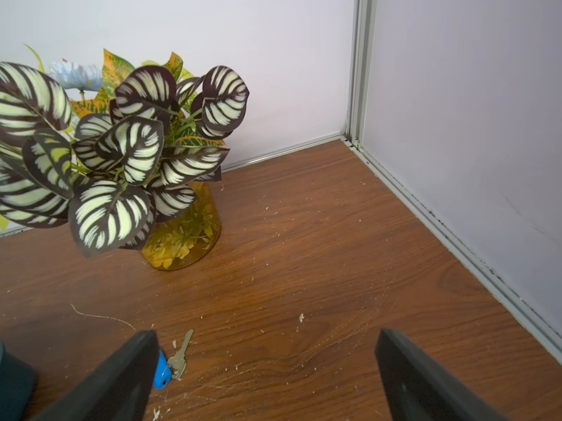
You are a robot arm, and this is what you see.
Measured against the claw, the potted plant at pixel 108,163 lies left.
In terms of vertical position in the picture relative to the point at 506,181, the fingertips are further down.
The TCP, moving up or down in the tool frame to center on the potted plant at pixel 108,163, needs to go 1.1 in up.
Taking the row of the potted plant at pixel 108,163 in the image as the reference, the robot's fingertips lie below it.
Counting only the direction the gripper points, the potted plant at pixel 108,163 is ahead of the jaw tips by 5.4 in.
